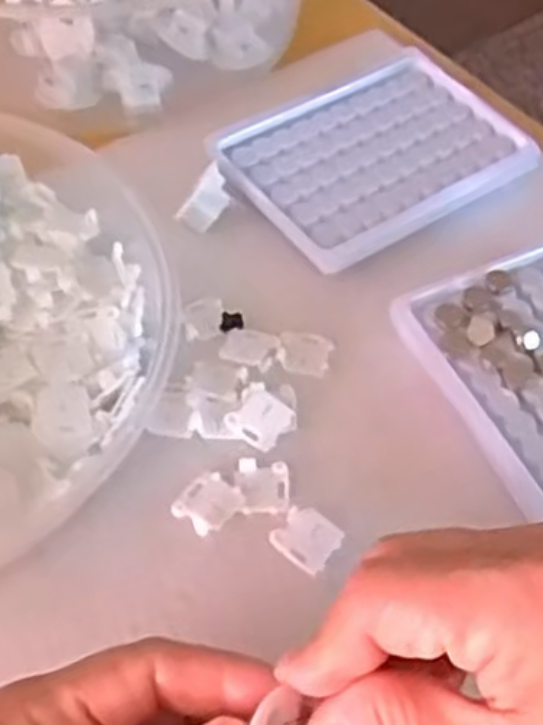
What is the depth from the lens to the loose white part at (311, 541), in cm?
33.0
